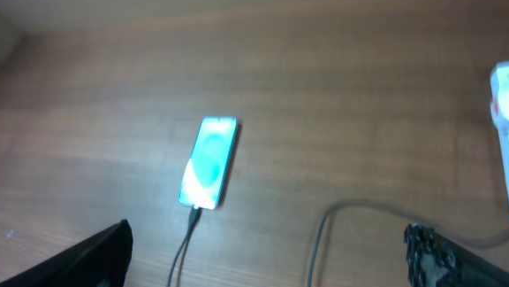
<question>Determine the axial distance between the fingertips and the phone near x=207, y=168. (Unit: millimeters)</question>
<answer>309</answer>
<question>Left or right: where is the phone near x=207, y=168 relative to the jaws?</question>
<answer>left</answer>
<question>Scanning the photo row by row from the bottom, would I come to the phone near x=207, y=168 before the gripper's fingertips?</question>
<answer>no</answer>
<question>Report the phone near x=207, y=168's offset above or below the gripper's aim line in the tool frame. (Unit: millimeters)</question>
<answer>163 down</answer>
